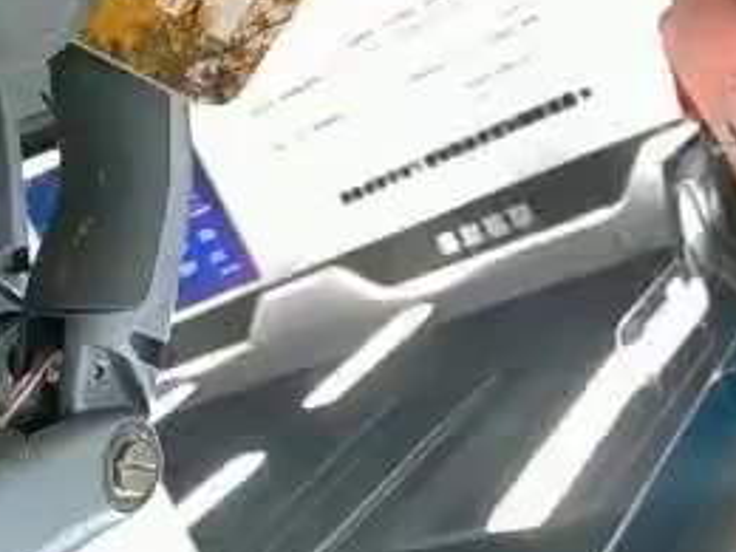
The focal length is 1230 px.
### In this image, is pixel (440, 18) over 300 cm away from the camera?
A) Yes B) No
A

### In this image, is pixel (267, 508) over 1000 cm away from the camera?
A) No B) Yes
A

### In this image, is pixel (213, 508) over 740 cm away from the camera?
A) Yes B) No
B

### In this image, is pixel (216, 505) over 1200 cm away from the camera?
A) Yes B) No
B

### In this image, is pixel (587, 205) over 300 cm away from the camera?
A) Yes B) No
A

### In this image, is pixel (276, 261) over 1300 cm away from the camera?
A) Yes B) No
B

